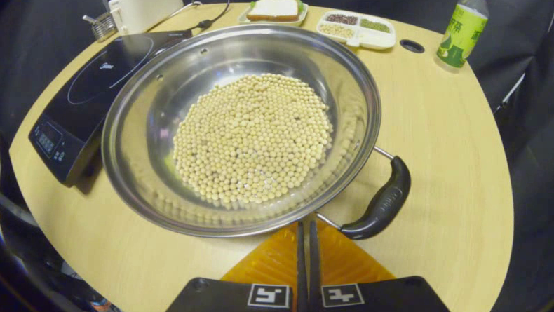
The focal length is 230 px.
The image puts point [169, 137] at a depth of 23.2cm.
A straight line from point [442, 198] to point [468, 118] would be 17.0cm long.
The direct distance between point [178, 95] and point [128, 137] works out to 8.6cm.
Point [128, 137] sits 20.0cm from the camera.
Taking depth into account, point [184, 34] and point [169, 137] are 25.1cm apart.
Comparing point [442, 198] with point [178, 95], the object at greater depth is point [178, 95].
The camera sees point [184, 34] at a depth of 33.0cm.
